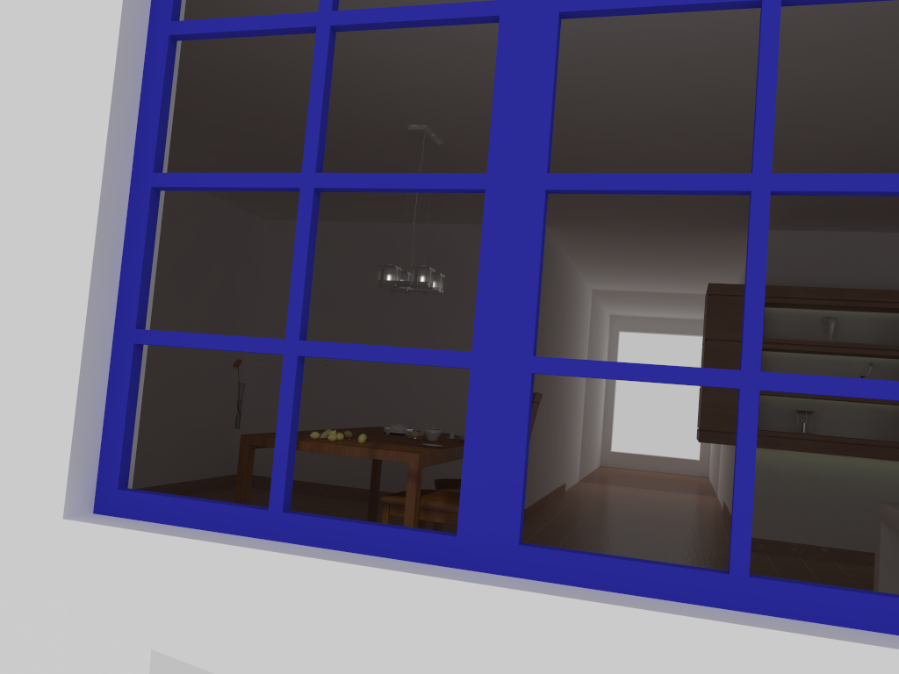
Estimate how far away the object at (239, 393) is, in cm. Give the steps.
Endpoints: (238, 358), (240, 428)
True size ≈ 36.5 cm
Size in pixels = √((240 - 238)² + (428 - 358)²) = 70 px
Focal length ≈ 780 px
Depth = focal length × true size / size in pixels = 780 × 36.5 / 70 = 406.7 cm
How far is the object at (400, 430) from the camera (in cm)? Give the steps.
Endpoints: (384, 429), (417, 434)
True size ≈ 20.3 cm
Size in pixels = √((417 - 384)² + (434 - 429)²) = 33 px
Depth = focal length × true size / size in pixels = 780 × 20.3 / 33 = 479.8 cm
